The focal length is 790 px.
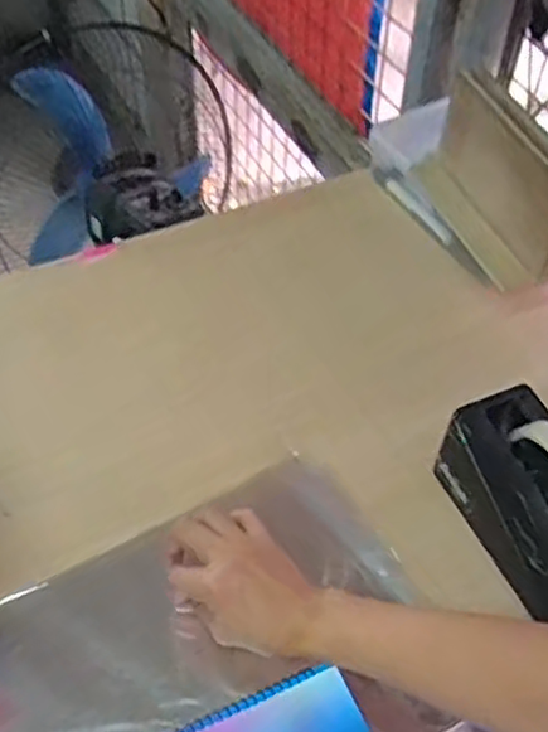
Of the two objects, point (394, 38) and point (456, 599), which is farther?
point (394, 38)

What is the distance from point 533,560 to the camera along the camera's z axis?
59.0cm

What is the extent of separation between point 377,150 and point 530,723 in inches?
28.89

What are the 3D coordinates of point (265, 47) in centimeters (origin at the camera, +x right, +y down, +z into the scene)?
(-1.4, -61.7, 161.3)

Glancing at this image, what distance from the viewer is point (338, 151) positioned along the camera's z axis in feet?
4.667

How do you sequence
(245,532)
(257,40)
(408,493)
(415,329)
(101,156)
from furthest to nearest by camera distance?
(257,40) → (101,156) → (415,329) → (408,493) → (245,532)

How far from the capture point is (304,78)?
1.493 metres

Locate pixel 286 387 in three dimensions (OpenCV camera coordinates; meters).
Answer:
(0.013, 0.022, 0.770)

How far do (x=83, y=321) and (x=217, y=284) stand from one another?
14.6 centimetres

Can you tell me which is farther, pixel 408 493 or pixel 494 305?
pixel 494 305

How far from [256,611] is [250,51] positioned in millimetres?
1409

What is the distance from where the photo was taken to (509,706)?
1.329 feet

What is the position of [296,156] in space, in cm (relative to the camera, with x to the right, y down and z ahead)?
(5.0, -42.9, 168.4)

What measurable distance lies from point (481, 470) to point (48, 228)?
81.5 centimetres

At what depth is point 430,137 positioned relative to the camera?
0.893 metres

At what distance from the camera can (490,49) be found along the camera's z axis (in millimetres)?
1001

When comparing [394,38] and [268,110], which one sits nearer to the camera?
[394,38]

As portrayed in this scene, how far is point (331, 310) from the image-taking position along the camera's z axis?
2.685 ft

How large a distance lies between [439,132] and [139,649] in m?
0.616

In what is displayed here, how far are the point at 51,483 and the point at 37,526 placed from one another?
0.132 ft

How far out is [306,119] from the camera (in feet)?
4.904

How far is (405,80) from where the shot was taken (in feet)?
3.894

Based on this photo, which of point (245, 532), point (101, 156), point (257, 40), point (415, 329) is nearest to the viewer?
point (245, 532)
